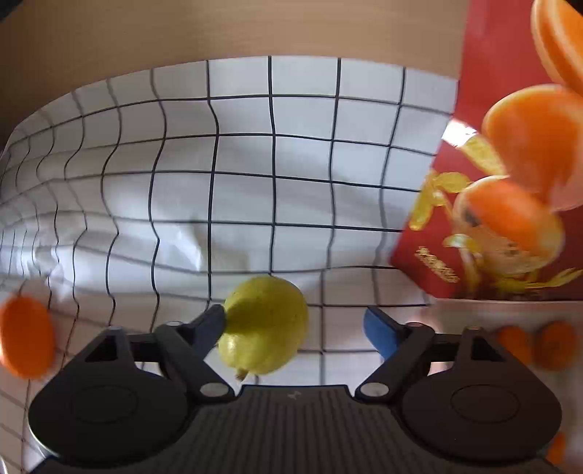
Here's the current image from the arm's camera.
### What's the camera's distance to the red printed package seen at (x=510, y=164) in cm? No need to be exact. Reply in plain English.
The red printed package seen at (x=510, y=164) sits about 11 centimetres away.

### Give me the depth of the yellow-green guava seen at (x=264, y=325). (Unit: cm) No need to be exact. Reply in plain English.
The camera is 15 centimetres from the yellow-green guava seen at (x=264, y=325).

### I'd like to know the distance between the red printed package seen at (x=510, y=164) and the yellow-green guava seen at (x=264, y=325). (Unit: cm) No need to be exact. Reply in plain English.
17 centimetres or so.

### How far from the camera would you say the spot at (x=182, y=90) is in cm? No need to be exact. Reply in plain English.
17 centimetres from the camera.

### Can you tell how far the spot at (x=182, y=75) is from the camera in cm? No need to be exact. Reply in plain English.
Close to 16 centimetres.

